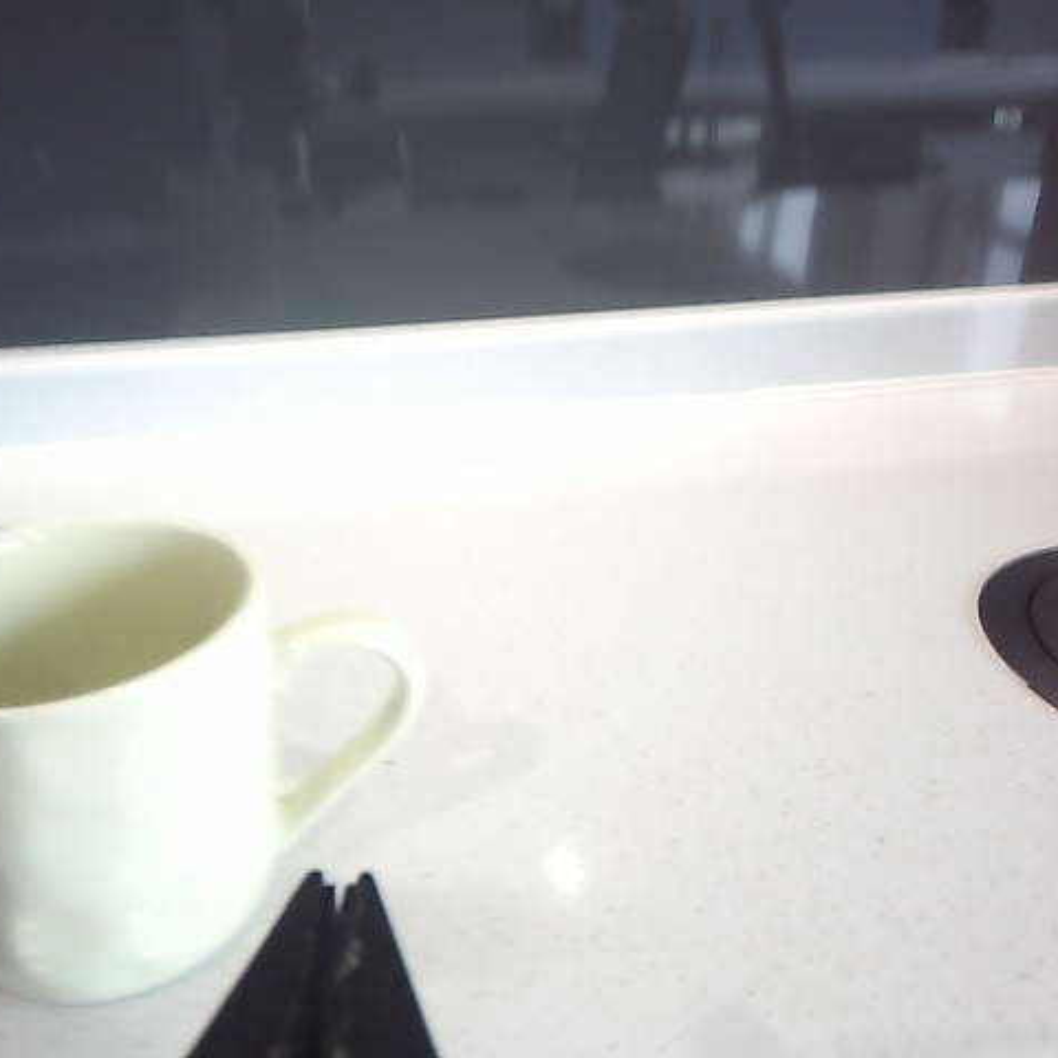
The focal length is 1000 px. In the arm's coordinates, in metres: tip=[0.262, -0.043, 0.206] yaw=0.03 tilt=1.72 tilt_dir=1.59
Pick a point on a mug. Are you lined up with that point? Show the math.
Mug: pixel (84, 752)
Going straight down, the gripper lands: below the image
Gap right in the image ≈ -0.067 m
Gap up in the image ≈ 0.100 m
Image right, in the arm's axes = (cos(yaw), sin(yaw)) = (cos(0.03), sin(0.03)) = (1.000, 0.030)
Image up, in the arm's axes = (-sin(yaw), cos(yaw)) = (-0.030, 1.000)
Move = gap right × image right + gap up × image up = -0.067 × (1.000, 0.030) + 0.100 × (-0.030, 1.000) = (-0.070, 0.098) m
New position = tip + move = (0.262, -0.043) + (-0.070, 0.098) = (0.192, 0.055) m
Length of the move = √((-0.070)² + 0.098²) = 0.120 m
Lined up (within 0.02 m)? 0.120 ≥ 0.02, so no
